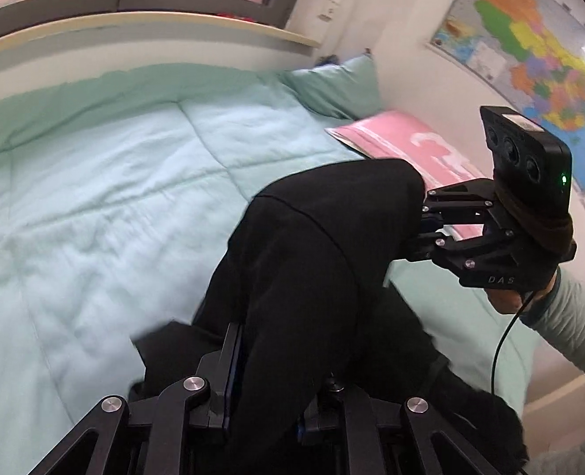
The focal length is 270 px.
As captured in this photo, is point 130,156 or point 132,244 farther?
point 130,156

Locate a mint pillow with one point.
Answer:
[334,86]

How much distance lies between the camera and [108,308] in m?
0.262

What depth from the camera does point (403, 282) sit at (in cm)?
49.4

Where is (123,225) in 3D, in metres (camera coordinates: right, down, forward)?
(-0.241, -0.021, 0.341)

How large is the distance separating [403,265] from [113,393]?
0.532m

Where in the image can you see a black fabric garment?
(317, 267)

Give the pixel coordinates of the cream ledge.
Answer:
[117,19]

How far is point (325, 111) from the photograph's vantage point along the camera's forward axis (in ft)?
2.777

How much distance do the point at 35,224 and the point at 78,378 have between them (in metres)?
0.237

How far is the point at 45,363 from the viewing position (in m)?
0.182

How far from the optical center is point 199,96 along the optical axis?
0.598 m

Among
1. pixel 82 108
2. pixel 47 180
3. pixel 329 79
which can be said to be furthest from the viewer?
pixel 329 79

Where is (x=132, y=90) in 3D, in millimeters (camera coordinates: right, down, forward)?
(-352, -345, 483)

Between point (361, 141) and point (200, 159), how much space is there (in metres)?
0.506

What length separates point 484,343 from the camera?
477mm

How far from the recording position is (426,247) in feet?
0.593

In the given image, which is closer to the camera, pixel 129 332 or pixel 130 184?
pixel 129 332

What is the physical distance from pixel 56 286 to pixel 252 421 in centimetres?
32.8

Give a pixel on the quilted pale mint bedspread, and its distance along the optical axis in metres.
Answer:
[96, 223], 0.321 metres

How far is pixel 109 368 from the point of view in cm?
22.0
